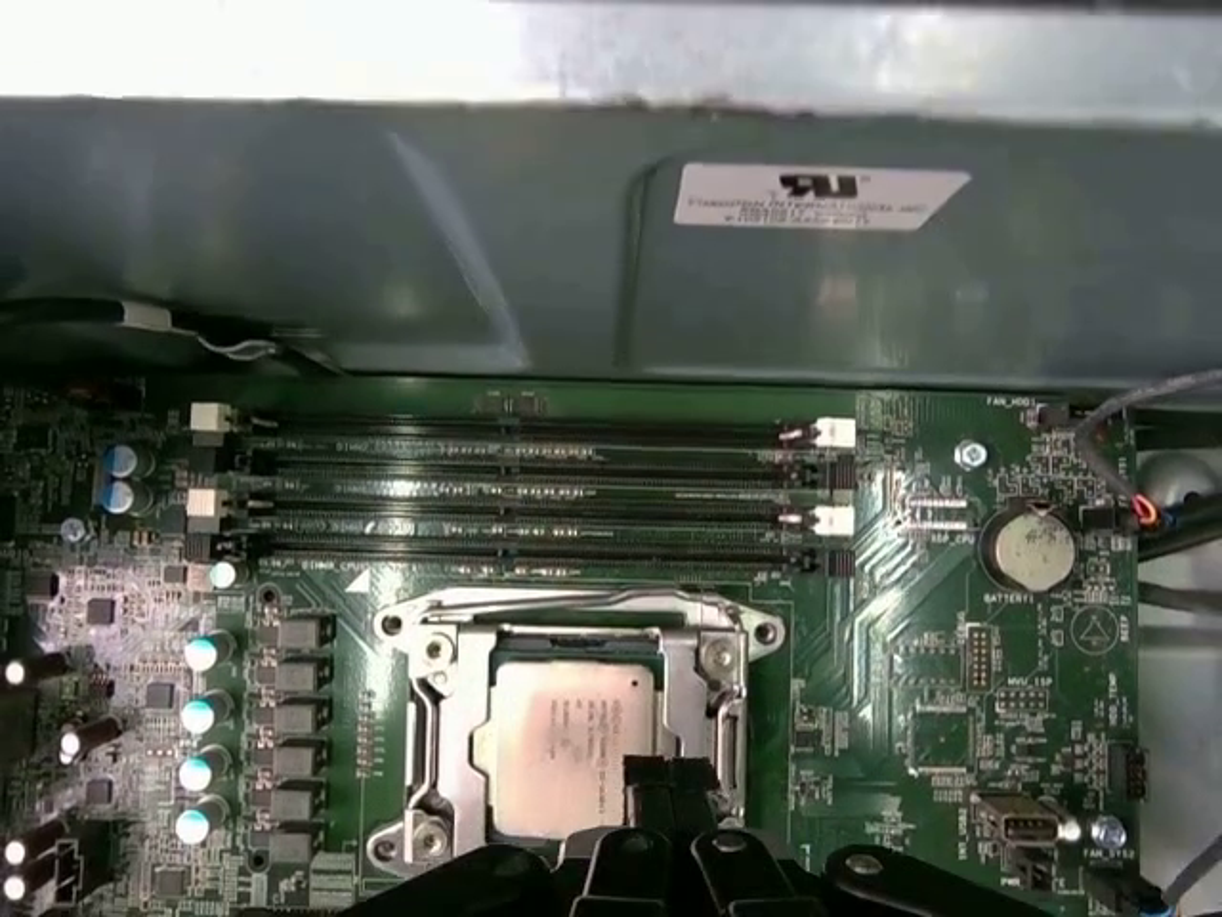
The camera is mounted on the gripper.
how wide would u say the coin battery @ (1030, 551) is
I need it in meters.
0.023 meters

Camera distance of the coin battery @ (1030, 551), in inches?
7.3 inches

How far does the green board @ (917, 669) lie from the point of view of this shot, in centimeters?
19.1 centimeters

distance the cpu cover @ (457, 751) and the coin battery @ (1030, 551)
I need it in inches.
5.9 inches

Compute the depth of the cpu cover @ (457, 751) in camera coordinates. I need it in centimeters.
18.3 centimeters

